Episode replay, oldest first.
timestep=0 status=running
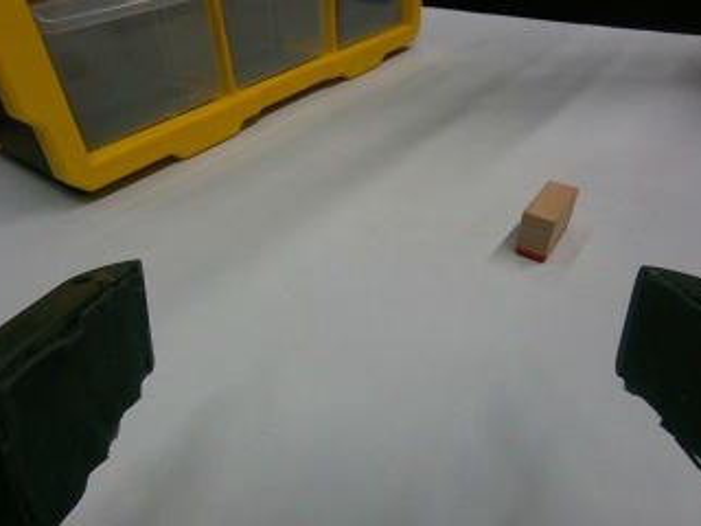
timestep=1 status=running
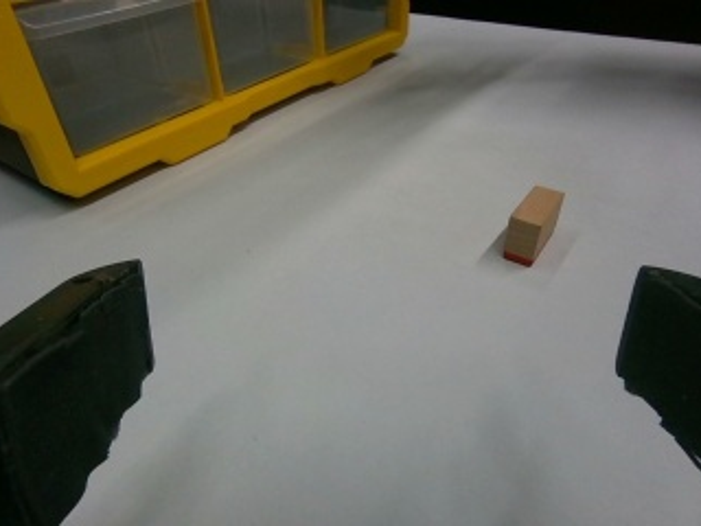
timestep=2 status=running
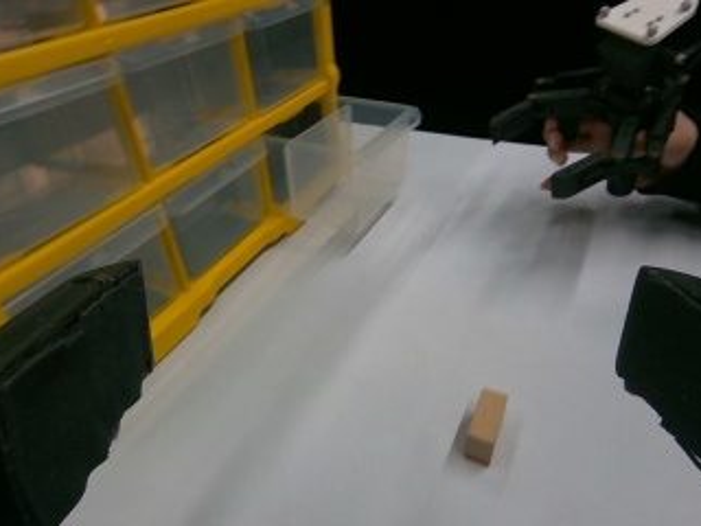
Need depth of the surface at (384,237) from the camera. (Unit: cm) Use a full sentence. In camera coordinates, the surface at (384,237) has a depth of 46.4 centimetres.
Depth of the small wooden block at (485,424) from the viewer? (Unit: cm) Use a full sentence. The small wooden block at (485,424) lies at roughly 26.6 centimetres from the camera.
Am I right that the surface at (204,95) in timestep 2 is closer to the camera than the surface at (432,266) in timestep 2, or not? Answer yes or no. yes
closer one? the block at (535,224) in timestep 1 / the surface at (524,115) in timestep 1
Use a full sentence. Between the block at (535,224) in timestep 1 and the surface at (524,115) in timestep 1, the one that comes first in depth is the block at (535,224) in timestep 1.
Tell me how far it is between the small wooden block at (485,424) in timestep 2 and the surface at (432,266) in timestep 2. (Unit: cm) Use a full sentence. The distance of the small wooden block at (485,424) in timestep 2 from the surface at (432,266) in timestep 2 is about 18.0 centimetres.
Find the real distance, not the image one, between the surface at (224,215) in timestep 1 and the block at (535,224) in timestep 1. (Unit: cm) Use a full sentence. The vector from the surface at (224,215) in timestep 1 to the block at (535,224) in timestep 1 has a length of 16.7 centimetres.
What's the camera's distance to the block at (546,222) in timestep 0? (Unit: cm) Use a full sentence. The photo places the block at (546,222) in timestep 0 at a depth of 21.6 centimetres.
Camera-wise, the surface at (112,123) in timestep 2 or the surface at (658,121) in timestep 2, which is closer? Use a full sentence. Looking at the surface at (112,123) in timestep 2 and the surface at (658,121) in timestep 2, the camera sits closer to the surface at (112,123) in timestep 2.
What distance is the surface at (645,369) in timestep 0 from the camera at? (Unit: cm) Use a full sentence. From the lens, the surface at (645,369) in timestep 0 is about 8.6 centimetres away.
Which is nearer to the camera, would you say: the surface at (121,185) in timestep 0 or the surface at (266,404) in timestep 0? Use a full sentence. In the depth comparison of the surface at (121,185) in timestep 0 and the surface at (266,404) in timestep 0, the closer one is the surface at (266,404) in timestep 0.
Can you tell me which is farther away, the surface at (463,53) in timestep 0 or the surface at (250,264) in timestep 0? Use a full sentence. Seen from the camera, of the surface at (463,53) in timestep 0 and the surface at (250,264) in timestep 0 the further one is the surface at (463,53) in timestep 0.
